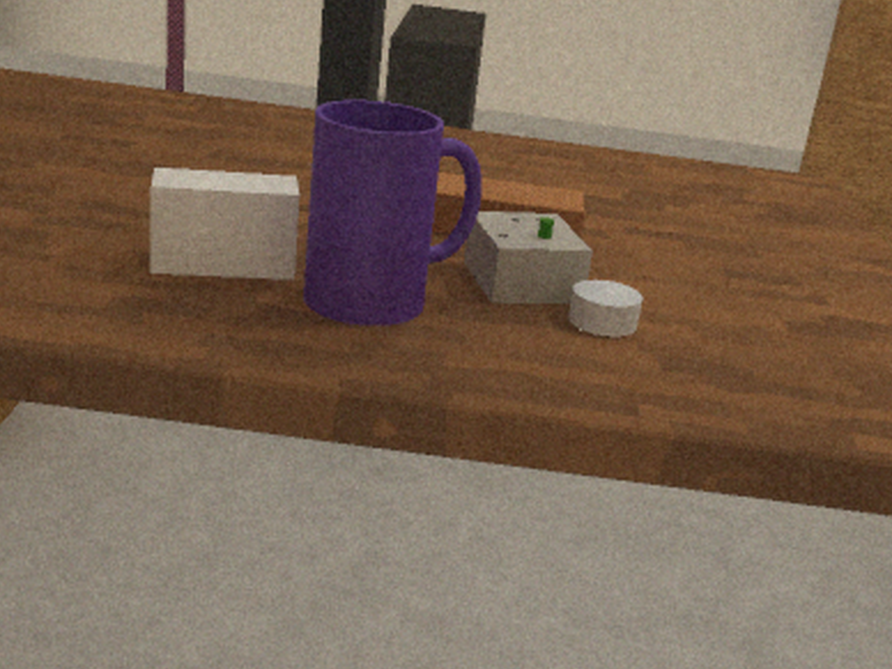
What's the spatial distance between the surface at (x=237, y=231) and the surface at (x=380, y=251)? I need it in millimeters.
~99 mm

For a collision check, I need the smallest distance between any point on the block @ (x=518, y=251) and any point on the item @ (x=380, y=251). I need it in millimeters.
~13 mm

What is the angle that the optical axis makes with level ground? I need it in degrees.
~23 deg

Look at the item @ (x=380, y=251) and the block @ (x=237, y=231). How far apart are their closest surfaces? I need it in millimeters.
~13 mm

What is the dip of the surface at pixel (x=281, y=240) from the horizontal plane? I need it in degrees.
~90 deg

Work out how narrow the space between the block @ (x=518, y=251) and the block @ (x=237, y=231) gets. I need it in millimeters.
~111 mm

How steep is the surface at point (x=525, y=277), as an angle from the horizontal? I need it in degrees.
~90 deg

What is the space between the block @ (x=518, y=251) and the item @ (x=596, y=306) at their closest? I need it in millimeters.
~8 mm

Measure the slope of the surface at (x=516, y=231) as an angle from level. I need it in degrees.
~0 deg

